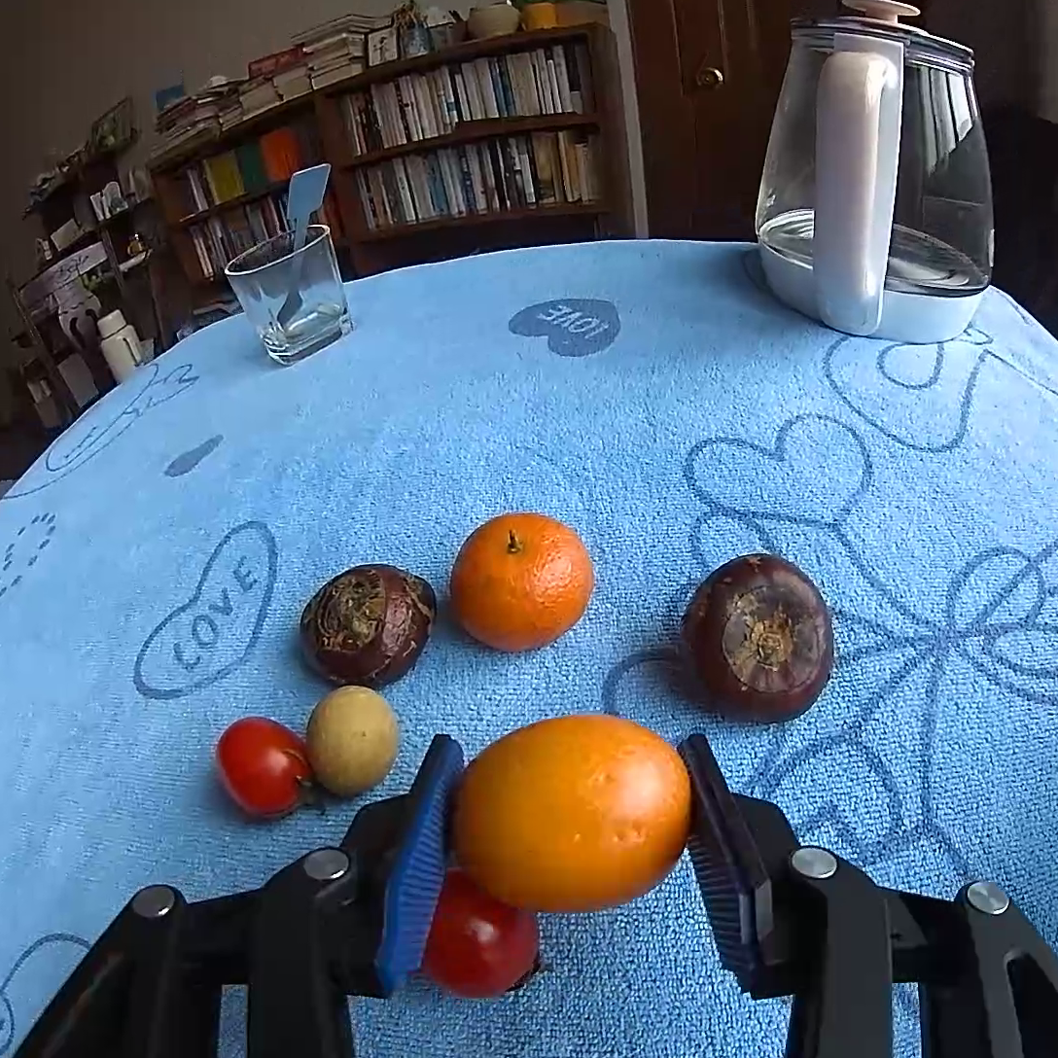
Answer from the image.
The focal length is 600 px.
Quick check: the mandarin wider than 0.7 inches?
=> yes
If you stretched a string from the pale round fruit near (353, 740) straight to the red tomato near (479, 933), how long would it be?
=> 2.3 inches
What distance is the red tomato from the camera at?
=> 4.0 inches
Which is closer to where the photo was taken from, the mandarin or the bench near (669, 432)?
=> the mandarin
